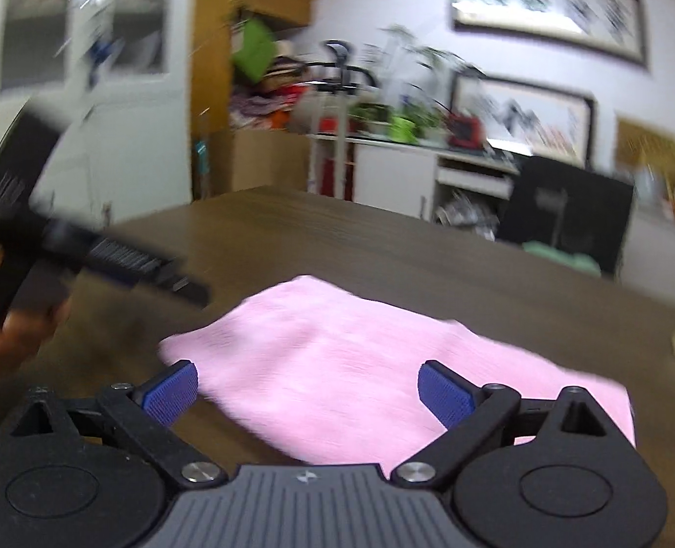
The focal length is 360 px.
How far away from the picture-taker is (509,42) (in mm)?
1572

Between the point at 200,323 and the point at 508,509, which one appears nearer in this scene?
the point at 508,509

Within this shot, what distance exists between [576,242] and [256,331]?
1026mm

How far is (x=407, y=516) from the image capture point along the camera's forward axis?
1.88 inches

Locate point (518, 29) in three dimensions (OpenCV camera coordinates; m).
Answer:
(1.021, -1.345, 1.498)

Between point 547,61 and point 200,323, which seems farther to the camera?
point 547,61

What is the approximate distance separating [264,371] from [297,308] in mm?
92

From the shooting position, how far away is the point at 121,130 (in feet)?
3.406

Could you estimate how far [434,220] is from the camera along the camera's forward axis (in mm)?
1632

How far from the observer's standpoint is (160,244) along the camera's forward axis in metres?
0.463

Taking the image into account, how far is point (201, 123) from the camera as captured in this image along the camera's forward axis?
1686mm

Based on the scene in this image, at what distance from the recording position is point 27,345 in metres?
0.169

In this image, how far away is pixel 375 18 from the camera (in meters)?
1.918

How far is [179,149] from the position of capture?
1.273m

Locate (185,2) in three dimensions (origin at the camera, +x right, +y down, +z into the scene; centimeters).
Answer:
(-55.7, -105.3, 102.4)

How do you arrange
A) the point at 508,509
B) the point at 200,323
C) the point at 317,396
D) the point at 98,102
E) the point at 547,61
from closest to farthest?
1. the point at 508,509
2. the point at 317,396
3. the point at 200,323
4. the point at 98,102
5. the point at 547,61

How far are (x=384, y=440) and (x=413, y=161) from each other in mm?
1533

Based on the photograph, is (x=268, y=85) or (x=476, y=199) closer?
(x=476, y=199)

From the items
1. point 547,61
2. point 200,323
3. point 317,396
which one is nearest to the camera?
point 317,396

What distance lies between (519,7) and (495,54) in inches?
13.91

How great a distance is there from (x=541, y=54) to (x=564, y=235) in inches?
50.02

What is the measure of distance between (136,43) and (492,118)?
177.5 centimetres

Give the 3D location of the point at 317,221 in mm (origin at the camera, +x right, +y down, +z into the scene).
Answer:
(-32, -84, 585)
